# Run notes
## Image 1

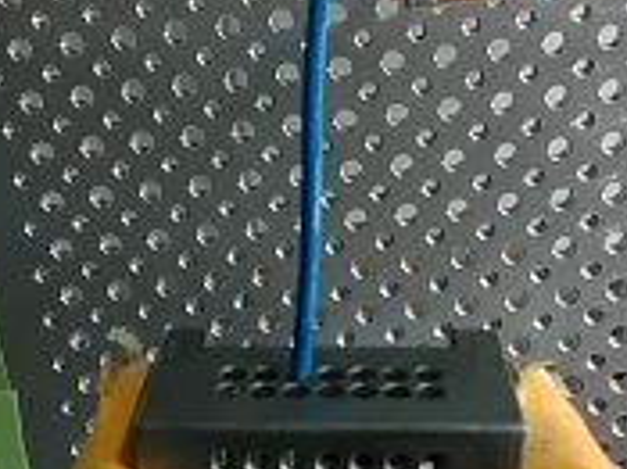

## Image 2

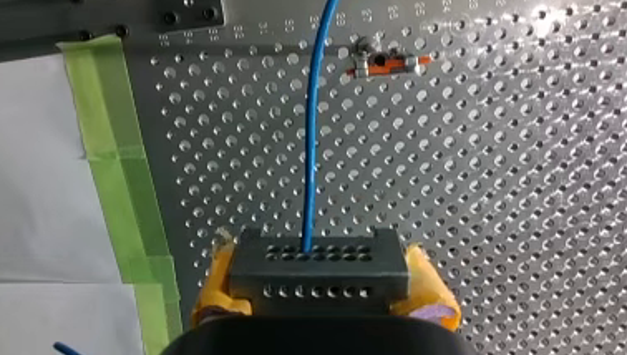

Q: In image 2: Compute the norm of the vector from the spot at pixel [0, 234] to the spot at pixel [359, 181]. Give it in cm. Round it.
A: roughly 33 cm
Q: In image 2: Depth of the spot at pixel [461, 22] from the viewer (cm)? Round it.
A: roughly 39 cm
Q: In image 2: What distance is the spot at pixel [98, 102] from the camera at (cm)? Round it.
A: roughly 42 cm
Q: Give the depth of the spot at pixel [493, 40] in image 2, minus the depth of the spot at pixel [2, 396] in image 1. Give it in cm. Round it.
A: -7 cm
